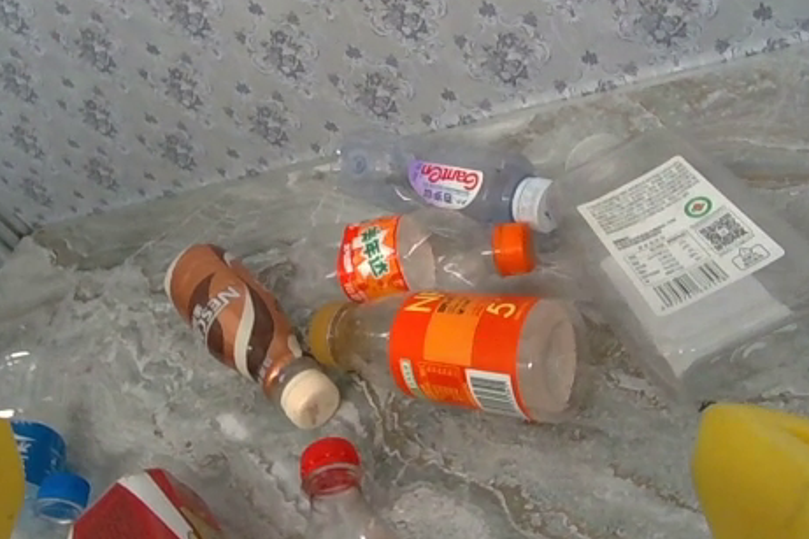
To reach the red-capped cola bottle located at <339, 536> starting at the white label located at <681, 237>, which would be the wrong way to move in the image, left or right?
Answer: right
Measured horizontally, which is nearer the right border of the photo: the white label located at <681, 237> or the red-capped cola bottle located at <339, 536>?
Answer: the white label
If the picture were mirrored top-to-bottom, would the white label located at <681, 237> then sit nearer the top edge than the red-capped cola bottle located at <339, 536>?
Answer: no
